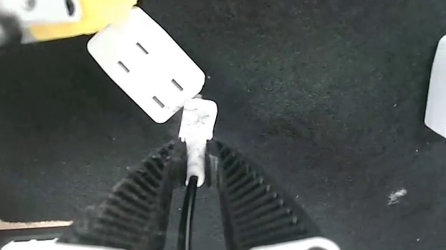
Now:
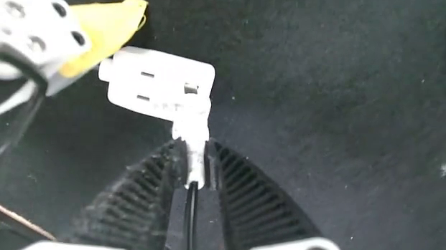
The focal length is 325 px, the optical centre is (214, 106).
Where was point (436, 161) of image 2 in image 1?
[386, 188]
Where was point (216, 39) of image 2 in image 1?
[206, 7]
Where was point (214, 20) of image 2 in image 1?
out of view
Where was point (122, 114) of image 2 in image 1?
[78, 65]
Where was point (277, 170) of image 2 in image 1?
hidden
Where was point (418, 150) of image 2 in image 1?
[372, 174]
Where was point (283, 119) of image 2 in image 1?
[253, 113]
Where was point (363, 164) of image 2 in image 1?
[318, 177]
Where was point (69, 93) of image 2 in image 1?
hidden
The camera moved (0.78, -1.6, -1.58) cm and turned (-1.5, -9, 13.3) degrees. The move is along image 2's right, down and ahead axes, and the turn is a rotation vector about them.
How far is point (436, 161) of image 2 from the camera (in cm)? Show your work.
Match in image 1: (386, 188)
Lens distortion: small
With the camera's turn undone = (386, 188) rotated by (1.5, 9, -13.3) degrees = (472, 135)
Parallax in x = 472 − 436 = 36 px
Pixels from centre = 472 − 214 = 258 px
Depth = (focal length × move right − pixels from centre × move ahead) ÷ parallax = (325 × 0.78 − 258 × (-1.58)) ÷ 36 = (253.5 − (-407.64)) ÷ 36 = 661.14 ÷ 36 = 18.4 cm
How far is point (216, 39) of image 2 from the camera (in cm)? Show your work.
Match in image 1: (206, 7)
Lens distortion: small
With the camera's turn undone = (206, 7) rotated by (1.5, 9, -13.3) degrees = (233, -4)
Parallax in y = -4 − 39 = -43 px
Pixels from centre = -4 − 106 = -110 px
Depth = (focal length × move down − pixels from centre × move ahead) ÷ parallax = (325 × (-1.6) − (-110) × (-1.58)) ÷ (-43) = (-520 − 173.8) ÷ (-43) = -693.8 ÷ (-43) = 16.1 cm
